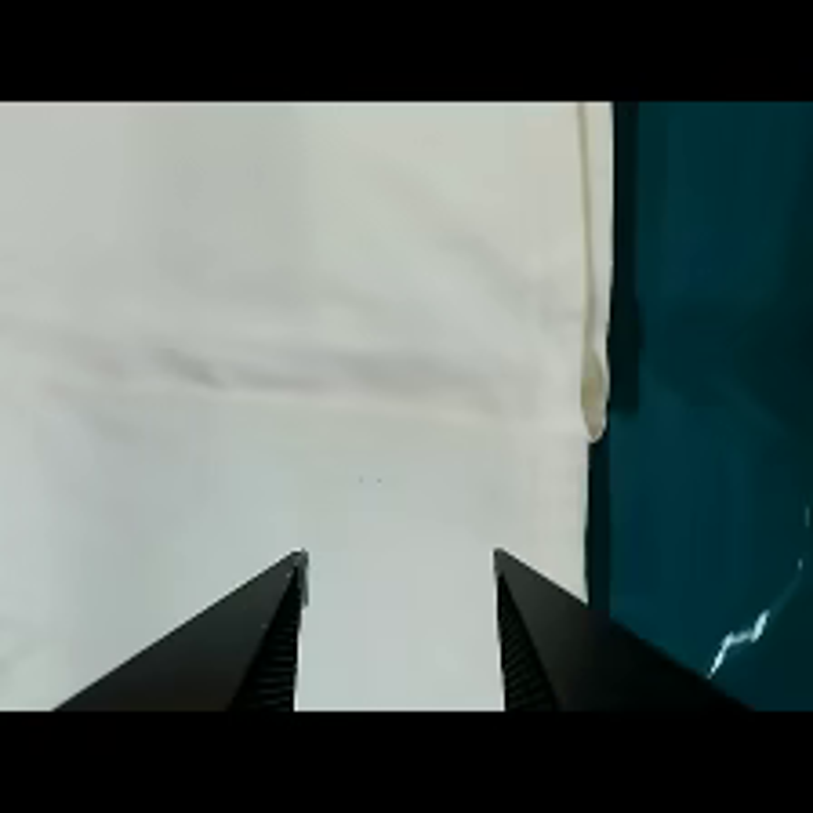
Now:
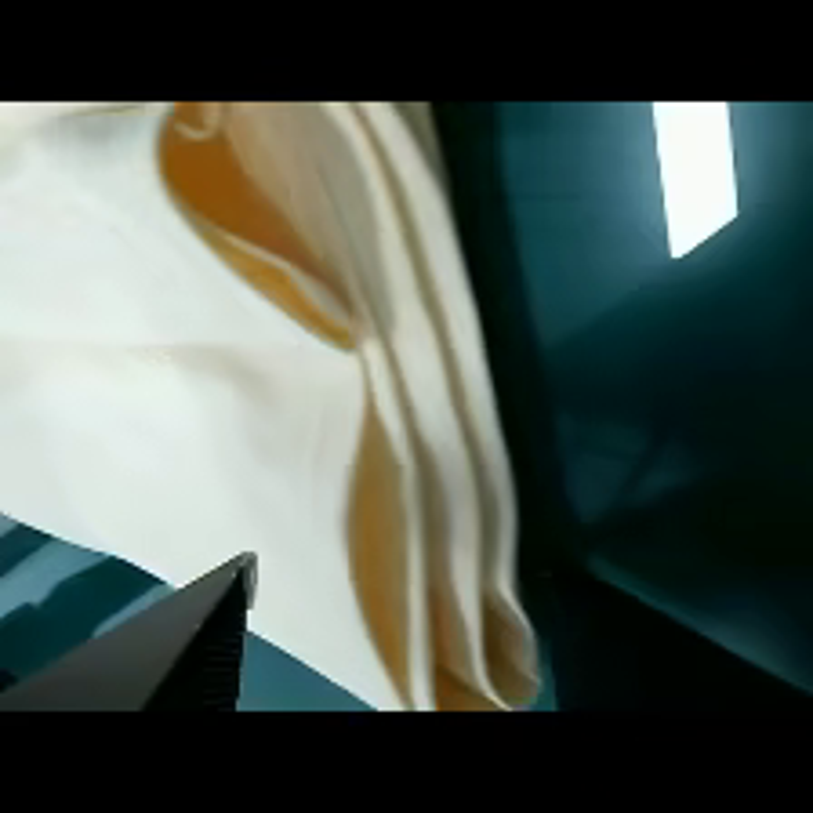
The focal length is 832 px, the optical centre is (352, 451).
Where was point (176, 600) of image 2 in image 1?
on the gripper
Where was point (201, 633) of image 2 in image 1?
on the gripper
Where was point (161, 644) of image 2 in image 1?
on the gripper
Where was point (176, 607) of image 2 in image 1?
on the gripper
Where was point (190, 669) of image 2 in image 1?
on the gripper
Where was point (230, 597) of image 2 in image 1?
on the gripper
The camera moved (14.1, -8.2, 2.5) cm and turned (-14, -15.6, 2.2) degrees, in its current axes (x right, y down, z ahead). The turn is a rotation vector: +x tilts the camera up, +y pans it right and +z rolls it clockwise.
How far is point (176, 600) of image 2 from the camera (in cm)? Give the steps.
Match in image 1: it moves with the camera, so can't triangulate
Depth by eye ≈ 13.9 cm
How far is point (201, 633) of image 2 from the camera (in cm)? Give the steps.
Match in image 1: it moves with the camera, so can't triangulate
Depth by eye ≈ 13.1 cm
